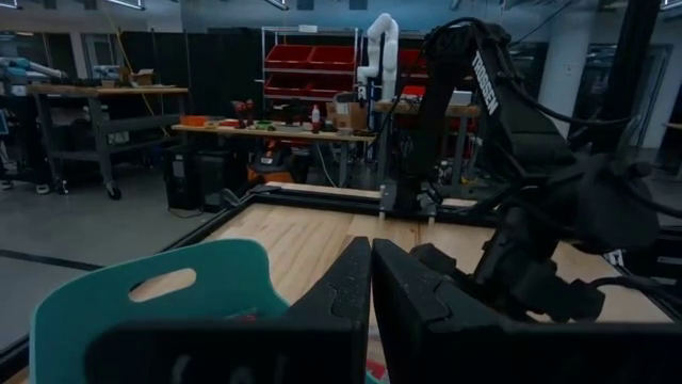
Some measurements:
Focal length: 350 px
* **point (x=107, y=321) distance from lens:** 0.30 metres
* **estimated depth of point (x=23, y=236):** 2.75 metres
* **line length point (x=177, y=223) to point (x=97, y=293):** 3.14 metres
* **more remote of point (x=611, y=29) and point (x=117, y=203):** point (x=611, y=29)
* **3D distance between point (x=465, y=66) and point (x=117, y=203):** 3.96 metres
